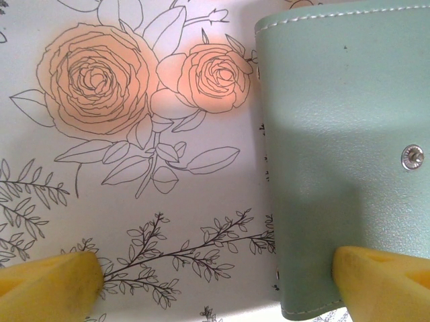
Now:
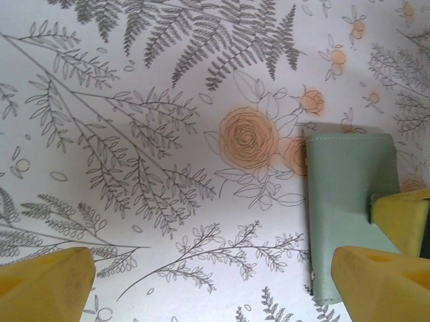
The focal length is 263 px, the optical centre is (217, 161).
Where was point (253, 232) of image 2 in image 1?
[157, 233]
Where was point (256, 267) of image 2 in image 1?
[179, 284]
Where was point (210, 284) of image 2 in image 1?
out of view
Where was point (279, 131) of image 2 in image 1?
[156, 48]
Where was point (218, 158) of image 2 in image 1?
[52, 134]
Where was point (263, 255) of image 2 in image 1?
[185, 263]
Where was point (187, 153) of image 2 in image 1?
out of view
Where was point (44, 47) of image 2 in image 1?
out of view
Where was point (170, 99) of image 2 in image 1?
out of view
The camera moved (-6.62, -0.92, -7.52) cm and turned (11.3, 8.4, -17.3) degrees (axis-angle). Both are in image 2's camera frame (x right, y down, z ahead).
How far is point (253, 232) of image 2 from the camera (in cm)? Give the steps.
Same point in image 1: (157, 233)
Lens distortion: small
Without the rotation = (157, 233) rotated by (-11.3, -8.4, 17.3) degrees = (79, 267)
Shift in x = 79 − 253 = -174 px
Pixels from centre = 79 − 217 = -138 px
Depth = (focal length × move right − pixels from centre × move ahead) ÷ shift = (263 × (-6.62) − (-138) × (-7.52)) ÷ (-174) = (-1741.06 − 1037.76) ÷ (-174) = -2778.82 ÷ (-174) = 16.0 cm
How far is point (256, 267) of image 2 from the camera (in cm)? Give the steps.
Same point in image 1: (179, 284)
Lens distortion: small
Without the rotation = (179, 284) rotated by (-11.3, -8.4, 17.3) degrees = (82, 335)
Shift in x = 82 − 256 = -174 px
Pixels from centre = 82 − 217 = -135 px
Depth = (focal length × move right − pixels from centre × move ahead) ÷ shift = (263 × (-6.62) − (-135) × (-7.52)) ÷ (-174) = (-1741.06 − 1015.2) ÷ (-174) = -2756.26 ÷ (-174) = 15.8 cm
